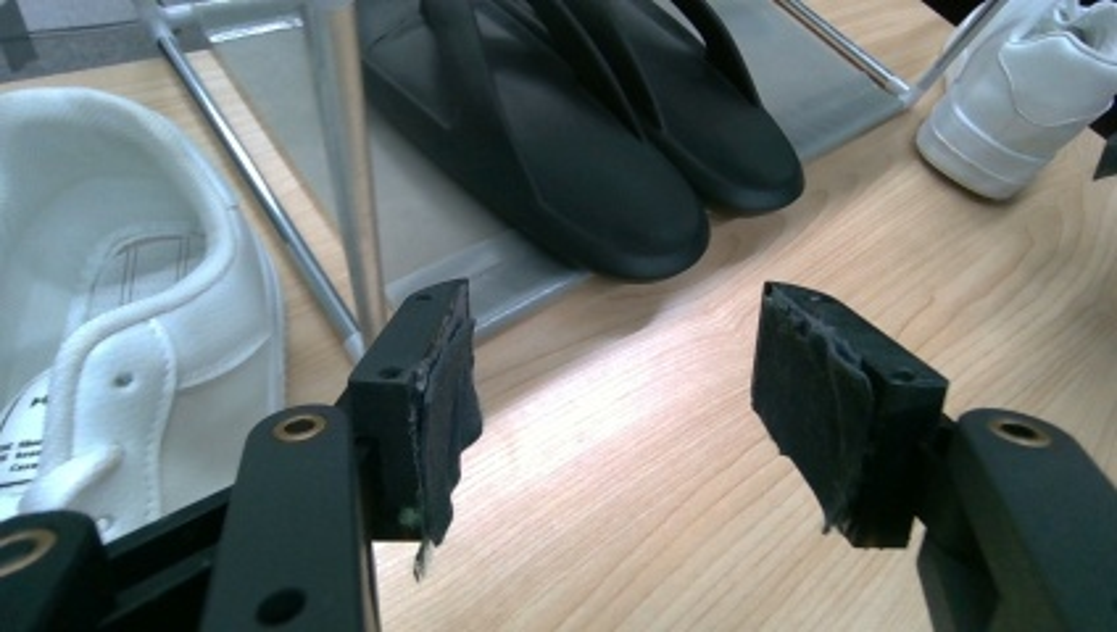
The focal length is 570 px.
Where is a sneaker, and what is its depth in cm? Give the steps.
Location: (1034, 85)
Opposite edges: (980, 39), (1071, 137)
Span in pixels = √((1071 - 980)² + (137 - 39)²) = 134 px
True span ≈ 9.1 cm
Depth = focal length × true span / span in pixels = 570 × 9.1 / 134 = 38.7 cm
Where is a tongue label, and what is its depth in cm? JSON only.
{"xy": [25, 414], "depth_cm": 17.0}
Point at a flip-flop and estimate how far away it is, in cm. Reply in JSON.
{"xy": [541, 146], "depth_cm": 28.7}
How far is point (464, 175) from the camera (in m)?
0.29
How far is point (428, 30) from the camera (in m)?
0.33
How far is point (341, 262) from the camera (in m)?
0.27
